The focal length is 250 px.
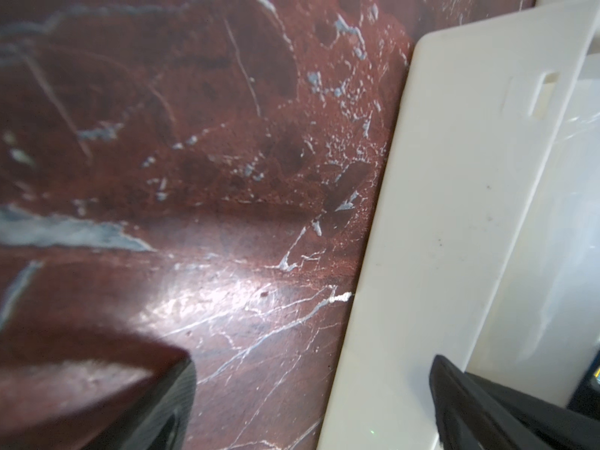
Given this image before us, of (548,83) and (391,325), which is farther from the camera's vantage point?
(391,325)

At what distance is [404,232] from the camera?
0.126 meters

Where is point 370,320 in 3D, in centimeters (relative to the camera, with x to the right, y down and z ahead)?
(4.1, 5.2, 14.5)

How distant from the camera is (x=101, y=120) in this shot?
6.2cm

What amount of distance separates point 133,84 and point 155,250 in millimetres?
42

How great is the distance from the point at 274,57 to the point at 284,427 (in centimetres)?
18.2

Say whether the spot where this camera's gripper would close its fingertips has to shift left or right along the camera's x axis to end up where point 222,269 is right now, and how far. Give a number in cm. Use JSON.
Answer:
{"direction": "left", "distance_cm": 3.3}

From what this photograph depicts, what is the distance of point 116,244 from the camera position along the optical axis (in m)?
0.072

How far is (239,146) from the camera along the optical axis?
0.085m

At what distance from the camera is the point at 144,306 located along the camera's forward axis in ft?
0.267

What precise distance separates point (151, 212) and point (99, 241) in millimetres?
14

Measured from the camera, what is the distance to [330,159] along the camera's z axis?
0.367ft

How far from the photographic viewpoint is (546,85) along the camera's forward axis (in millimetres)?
84

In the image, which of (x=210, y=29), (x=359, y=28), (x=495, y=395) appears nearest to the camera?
(x=210, y=29)

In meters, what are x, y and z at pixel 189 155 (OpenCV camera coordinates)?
(-0.033, -0.019, 0.076)

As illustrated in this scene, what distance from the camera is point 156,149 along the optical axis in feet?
0.232

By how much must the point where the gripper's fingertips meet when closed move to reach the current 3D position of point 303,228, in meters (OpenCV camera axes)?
(-0.003, -0.049, 0.019)

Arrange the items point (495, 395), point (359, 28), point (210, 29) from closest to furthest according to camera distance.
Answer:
point (210, 29)
point (359, 28)
point (495, 395)

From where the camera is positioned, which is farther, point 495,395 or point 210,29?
point 495,395

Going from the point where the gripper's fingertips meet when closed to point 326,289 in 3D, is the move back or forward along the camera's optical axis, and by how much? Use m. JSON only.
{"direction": "forward", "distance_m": 0.043}

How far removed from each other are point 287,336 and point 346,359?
56 mm

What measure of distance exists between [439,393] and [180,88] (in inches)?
4.80

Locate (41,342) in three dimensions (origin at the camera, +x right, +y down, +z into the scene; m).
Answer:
(-0.067, 0.028, 0.068)

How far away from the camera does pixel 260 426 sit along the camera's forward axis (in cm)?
13.9

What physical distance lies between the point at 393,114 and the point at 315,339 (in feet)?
0.408

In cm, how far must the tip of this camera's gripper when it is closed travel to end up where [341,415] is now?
10.2
